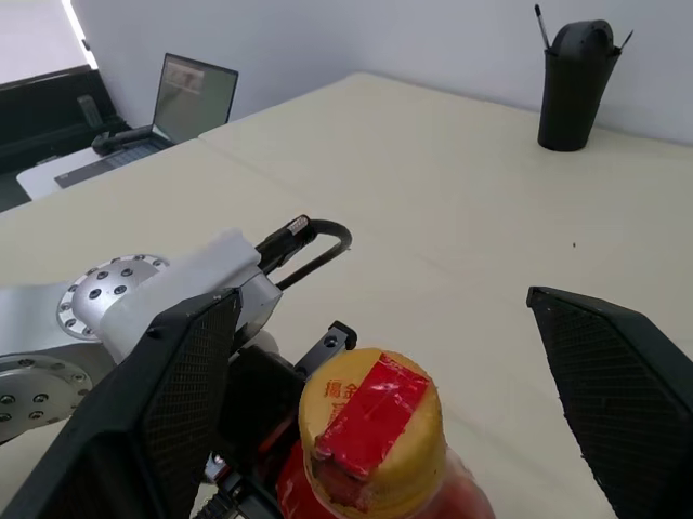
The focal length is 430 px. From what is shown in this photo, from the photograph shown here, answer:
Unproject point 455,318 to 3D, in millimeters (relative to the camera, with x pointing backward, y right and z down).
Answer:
(-366, 96, 50)

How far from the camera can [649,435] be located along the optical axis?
6.5 cm

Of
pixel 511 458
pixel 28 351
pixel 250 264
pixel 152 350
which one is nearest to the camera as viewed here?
pixel 152 350

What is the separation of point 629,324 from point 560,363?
20mm

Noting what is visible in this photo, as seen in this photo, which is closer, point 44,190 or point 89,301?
point 89,301

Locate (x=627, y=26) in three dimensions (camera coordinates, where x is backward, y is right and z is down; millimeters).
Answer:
(-524, 351, -290)

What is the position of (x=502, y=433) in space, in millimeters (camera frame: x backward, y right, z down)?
(-285, 107, 117)

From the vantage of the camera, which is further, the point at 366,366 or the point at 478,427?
the point at 478,427

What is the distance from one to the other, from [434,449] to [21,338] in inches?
7.26

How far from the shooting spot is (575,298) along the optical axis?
0.09 m

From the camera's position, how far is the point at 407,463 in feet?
0.28

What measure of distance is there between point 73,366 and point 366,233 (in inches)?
12.78

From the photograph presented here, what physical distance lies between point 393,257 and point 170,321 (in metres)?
0.36

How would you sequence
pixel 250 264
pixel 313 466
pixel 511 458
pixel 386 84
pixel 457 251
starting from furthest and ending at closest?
1. pixel 386 84
2. pixel 457 251
3. pixel 511 458
4. pixel 250 264
5. pixel 313 466

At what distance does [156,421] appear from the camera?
0.203 feet

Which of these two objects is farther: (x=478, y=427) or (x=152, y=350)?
(x=478, y=427)

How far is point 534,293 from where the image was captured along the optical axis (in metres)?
0.10

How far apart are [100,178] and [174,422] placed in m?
0.67

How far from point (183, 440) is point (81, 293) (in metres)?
0.15

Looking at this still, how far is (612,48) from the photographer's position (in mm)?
491

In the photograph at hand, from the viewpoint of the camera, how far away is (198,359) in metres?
0.08

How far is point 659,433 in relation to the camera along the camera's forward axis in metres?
0.06

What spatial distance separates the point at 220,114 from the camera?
876mm
